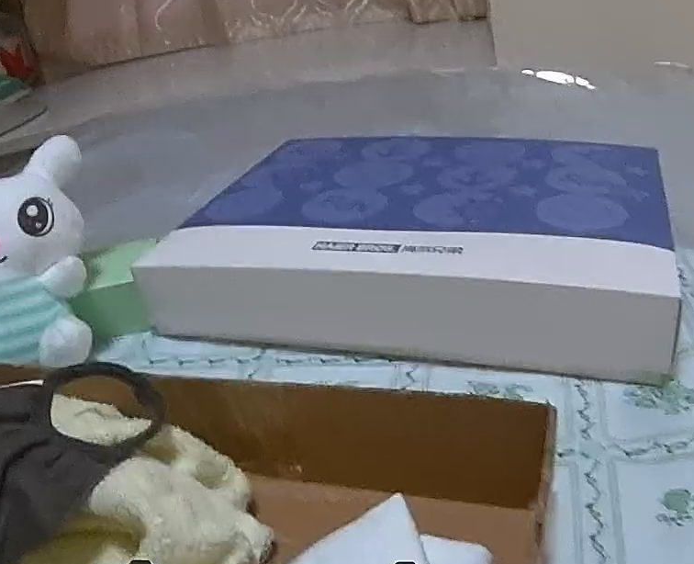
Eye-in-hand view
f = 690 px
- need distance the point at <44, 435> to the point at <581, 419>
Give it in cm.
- 26.9 centimetres
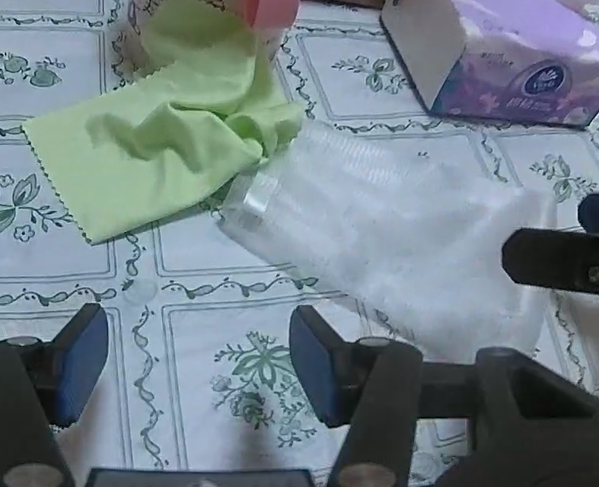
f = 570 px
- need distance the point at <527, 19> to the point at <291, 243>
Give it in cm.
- 18.9 centimetres
